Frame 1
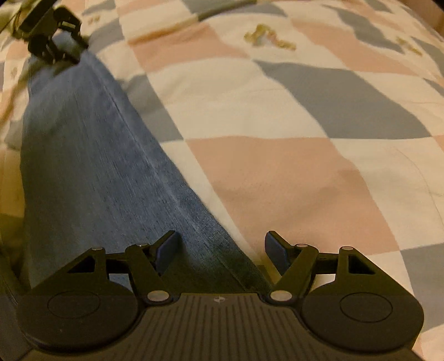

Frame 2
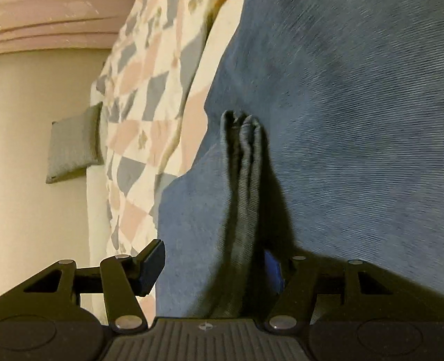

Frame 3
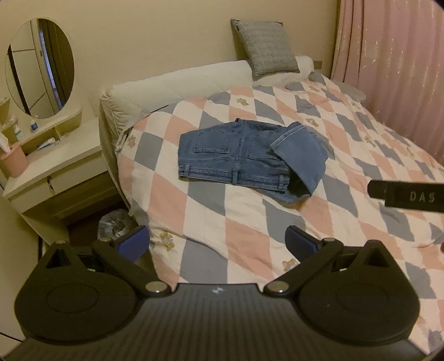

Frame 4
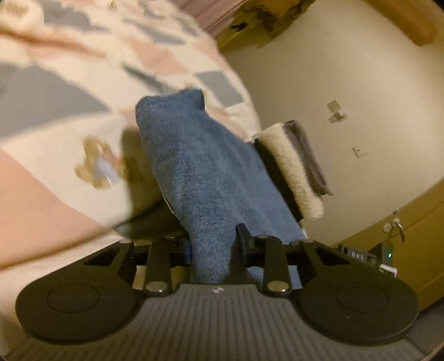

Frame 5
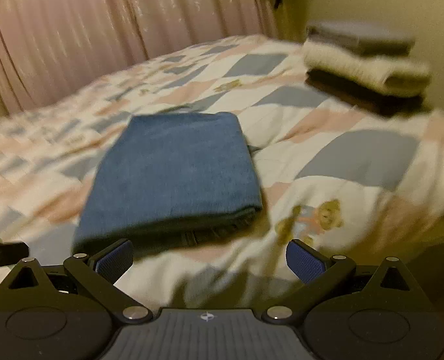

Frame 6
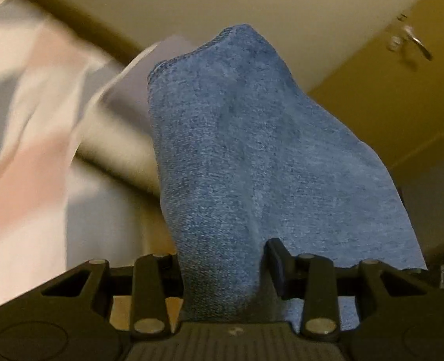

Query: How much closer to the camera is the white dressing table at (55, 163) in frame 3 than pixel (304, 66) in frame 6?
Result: 546 millimeters.
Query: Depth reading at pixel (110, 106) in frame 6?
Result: 338 millimeters.
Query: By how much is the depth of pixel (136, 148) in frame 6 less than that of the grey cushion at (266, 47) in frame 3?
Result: 731 millimeters.
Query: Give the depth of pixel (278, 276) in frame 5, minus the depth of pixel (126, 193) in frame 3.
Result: -521 millimeters.
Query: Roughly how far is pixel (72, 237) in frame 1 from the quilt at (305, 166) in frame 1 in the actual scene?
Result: 251 millimeters.
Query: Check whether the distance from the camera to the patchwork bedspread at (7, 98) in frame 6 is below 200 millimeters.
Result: No.
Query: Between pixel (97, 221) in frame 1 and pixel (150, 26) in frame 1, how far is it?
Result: 316 millimeters.
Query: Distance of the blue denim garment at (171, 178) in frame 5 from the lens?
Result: 306 millimeters.
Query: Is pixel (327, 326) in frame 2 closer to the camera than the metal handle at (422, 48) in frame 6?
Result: Yes.
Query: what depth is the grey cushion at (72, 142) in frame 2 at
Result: 1311 millimeters.
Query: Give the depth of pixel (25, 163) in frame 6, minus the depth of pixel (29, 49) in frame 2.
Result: -1131 millimeters.
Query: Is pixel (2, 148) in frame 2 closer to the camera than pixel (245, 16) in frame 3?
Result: No.
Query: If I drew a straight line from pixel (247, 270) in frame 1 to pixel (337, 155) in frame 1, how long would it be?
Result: 139 millimeters.
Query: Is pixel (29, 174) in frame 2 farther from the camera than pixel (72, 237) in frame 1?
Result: Yes.
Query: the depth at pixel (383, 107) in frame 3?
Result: 1408 millimeters.
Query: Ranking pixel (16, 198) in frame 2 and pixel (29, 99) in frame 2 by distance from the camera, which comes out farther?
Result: Pixel (29, 99) in frame 2.
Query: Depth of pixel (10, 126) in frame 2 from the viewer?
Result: 1340 millimeters.
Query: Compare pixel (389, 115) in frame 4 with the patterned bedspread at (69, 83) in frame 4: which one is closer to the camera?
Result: The patterned bedspread at (69, 83) in frame 4.
